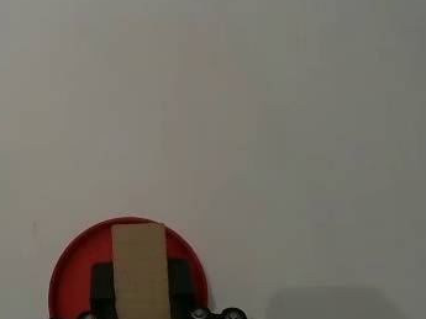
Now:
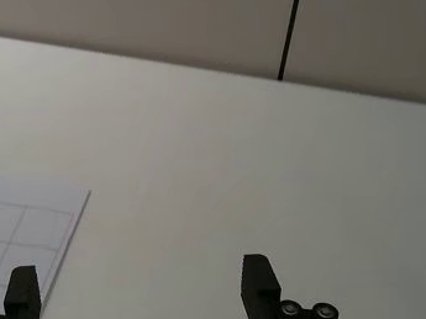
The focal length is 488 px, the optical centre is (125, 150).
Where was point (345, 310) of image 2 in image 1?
[346, 104]
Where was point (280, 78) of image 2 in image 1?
out of view
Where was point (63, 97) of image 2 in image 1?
out of view
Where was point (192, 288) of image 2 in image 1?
[133, 96]
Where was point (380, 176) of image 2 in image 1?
out of view
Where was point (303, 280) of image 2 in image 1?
[288, 68]
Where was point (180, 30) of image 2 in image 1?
out of view
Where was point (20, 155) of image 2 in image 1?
out of view
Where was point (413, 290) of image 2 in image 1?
out of view
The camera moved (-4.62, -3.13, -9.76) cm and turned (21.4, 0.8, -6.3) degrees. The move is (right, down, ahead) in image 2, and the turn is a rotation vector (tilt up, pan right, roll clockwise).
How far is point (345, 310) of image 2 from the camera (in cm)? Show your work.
In image 1: (346, 104)
Lens distortion: small
Without the rotation = (346, 104) rotated by (-21.4, -0.8, 6.3) degrees = (341, 315)
Disparity in y = 315 - 310 = 5 px, too small to triangulate
Depth: about 31.3 cm
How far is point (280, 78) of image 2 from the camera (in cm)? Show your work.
In image 1: out of view, so can't triangulate
Depth: about 47.5 cm
